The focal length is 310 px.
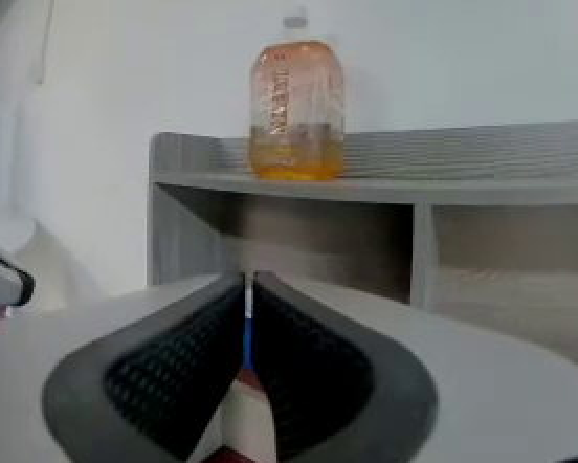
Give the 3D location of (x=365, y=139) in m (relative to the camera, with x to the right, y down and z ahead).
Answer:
(0.090, -0.103, 0.352)

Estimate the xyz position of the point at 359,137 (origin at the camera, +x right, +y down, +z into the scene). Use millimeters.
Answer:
(84, -106, 354)

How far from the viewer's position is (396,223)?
14.34 inches

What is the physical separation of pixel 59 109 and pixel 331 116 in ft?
3.21

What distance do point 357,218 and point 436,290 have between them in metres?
0.12

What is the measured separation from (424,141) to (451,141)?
29 mm

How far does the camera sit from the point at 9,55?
49.57 inches

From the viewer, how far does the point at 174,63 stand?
1.677 ft

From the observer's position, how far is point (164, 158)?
378 millimetres

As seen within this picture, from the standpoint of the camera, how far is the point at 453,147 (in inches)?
12.13

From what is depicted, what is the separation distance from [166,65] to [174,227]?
0.34 meters

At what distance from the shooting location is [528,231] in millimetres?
294

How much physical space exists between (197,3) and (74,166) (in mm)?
605

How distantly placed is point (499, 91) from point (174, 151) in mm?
394

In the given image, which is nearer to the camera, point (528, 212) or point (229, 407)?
point (528, 212)

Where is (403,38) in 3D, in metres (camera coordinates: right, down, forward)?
(0.141, -0.215, 0.312)

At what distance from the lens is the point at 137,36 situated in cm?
56.4

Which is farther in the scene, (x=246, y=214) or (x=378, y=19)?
(x=246, y=214)

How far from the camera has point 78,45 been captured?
0.73 m

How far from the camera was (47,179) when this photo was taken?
90.9 centimetres

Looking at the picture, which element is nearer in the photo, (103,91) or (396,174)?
(396,174)

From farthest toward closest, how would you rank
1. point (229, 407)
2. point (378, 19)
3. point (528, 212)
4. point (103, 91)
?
1. point (103, 91)
2. point (229, 407)
3. point (378, 19)
4. point (528, 212)

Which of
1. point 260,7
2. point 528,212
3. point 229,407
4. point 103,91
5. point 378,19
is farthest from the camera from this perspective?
point 103,91
